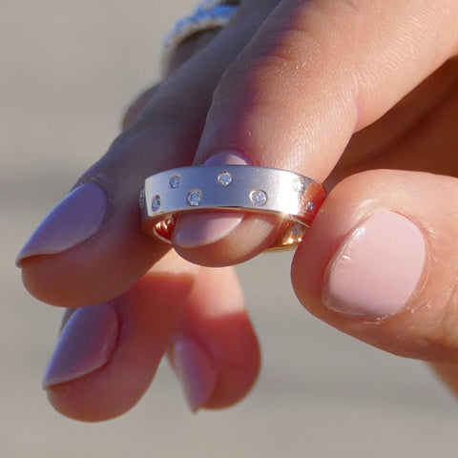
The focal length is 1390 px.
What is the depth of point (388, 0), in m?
0.182
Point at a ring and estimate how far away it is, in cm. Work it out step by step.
Location: (231, 197)
Edges: (139, 197), (324, 197)
Span in pixels = 324 - 139 = 185 px
Actual span: about 2.1 cm
Depth = focal length * actual span / span in pixels = 1390 * 2.1 / 185 = 15.8 cm
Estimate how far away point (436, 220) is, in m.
0.165
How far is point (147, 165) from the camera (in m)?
0.185
